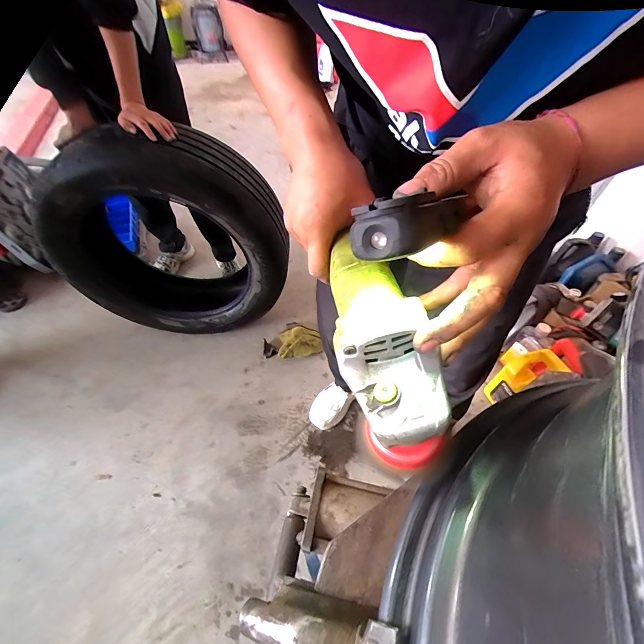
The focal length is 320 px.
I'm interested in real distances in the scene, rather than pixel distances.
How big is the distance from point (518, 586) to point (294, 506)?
0.821ft

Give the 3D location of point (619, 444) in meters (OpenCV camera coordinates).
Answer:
(0.063, 0.026, 0.068)

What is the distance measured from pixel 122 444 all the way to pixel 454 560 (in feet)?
3.674

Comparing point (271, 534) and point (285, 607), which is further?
point (271, 534)

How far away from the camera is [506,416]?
0.918 feet

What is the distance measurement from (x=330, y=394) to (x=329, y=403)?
31 millimetres

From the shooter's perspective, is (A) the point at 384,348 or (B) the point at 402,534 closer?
(A) the point at 384,348

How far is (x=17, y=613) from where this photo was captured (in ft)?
2.524

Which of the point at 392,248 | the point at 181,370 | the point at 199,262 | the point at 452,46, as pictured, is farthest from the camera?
the point at 199,262

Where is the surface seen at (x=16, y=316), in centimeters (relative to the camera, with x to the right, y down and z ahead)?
(-121.9, -2.3, 128.0)

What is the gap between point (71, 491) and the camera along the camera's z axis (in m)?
0.913

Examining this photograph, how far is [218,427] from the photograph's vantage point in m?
1.063

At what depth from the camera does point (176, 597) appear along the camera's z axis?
79.7 cm

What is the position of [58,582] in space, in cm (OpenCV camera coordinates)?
(-66.0, 65.5, 80.4)

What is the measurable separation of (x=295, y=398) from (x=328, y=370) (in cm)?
15.8

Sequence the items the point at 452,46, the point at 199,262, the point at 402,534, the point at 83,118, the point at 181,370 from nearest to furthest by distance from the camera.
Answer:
1. the point at 452,46
2. the point at 402,534
3. the point at 83,118
4. the point at 181,370
5. the point at 199,262

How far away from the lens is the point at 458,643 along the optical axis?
6.79 inches

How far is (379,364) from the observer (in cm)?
22.4

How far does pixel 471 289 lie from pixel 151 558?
3.471ft

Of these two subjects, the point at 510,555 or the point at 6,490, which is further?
the point at 6,490

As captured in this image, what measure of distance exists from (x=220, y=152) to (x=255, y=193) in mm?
133

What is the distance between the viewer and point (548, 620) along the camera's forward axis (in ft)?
0.537

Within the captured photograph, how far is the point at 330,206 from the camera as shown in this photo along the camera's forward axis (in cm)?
28.0
